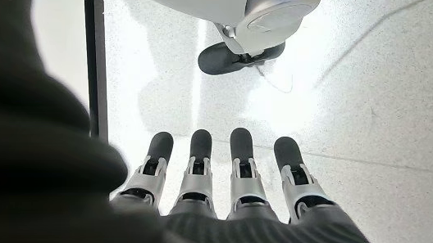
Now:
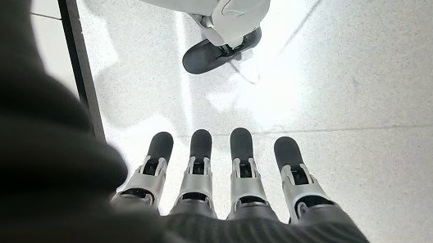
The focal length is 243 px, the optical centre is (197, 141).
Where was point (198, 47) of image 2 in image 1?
[217, 48]
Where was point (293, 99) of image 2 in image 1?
[305, 119]
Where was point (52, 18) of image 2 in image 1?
out of view
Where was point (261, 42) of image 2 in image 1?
[281, 55]
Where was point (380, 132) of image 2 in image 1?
[389, 170]
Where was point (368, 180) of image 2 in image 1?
[368, 217]
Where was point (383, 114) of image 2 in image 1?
[396, 152]
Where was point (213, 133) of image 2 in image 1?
[216, 138]
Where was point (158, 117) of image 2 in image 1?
[164, 112]
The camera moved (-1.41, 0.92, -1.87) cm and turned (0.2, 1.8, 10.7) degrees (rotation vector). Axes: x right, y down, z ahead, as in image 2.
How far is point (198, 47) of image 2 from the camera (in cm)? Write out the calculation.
Match in image 1: (217, 48)
Lens distortion: small
Without the rotation = (217, 48) rotated by (-0.2, -1.8, -10.7) degrees = (192, 48)
Shift in x = 192 - 198 = -6 px, too small to triangulate
Estimated depth ≈ 54.3 cm
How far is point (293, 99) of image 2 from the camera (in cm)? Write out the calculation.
Match in image 1: (305, 119)
Lens distortion: small
Without the rotation = (305, 119) rotated by (-0.2, -1.8, -10.7) degrees = (290, 101)
Shift in x = 290 - 293 = -3 px, too small to triangulate
Estimated depth ≈ 56.8 cm
